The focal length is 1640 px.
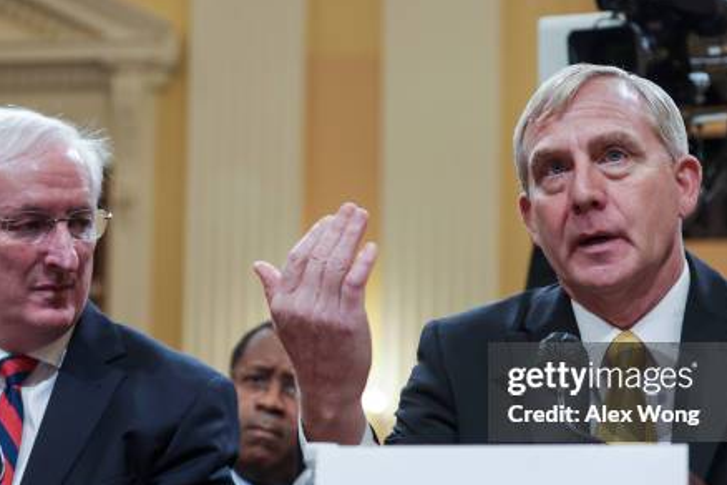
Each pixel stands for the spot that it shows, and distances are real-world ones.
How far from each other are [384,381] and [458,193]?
939 millimetres

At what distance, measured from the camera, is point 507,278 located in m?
7.56

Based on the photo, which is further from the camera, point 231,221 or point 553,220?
point 231,221

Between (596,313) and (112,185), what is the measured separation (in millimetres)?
5599

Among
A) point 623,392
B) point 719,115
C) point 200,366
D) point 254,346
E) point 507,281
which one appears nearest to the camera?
point 623,392

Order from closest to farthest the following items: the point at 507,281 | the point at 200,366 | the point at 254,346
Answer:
the point at 200,366
the point at 254,346
the point at 507,281

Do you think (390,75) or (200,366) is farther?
(390,75)

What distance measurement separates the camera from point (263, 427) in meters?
4.58

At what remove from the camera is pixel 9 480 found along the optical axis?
2541 mm

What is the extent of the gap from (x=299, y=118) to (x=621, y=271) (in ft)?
18.5

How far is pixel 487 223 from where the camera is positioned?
24.8ft

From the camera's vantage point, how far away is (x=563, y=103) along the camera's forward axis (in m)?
2.34

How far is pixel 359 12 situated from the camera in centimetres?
793

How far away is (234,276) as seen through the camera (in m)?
7.67

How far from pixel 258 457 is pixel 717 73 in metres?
1.71

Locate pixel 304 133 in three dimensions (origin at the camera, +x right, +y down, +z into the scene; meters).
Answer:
(-0.28, -0.52, 7.88)

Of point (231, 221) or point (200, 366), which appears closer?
point (200, 366)

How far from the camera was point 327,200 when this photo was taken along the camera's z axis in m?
7.84

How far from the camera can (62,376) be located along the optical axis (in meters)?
2.63

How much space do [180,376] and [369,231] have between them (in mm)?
5051

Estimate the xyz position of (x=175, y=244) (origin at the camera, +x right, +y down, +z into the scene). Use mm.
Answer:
(-901, 12, 7861)

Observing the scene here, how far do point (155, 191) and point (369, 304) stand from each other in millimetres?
1190

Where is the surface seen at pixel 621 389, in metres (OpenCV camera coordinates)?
(0.35, 0.20, 2.22)
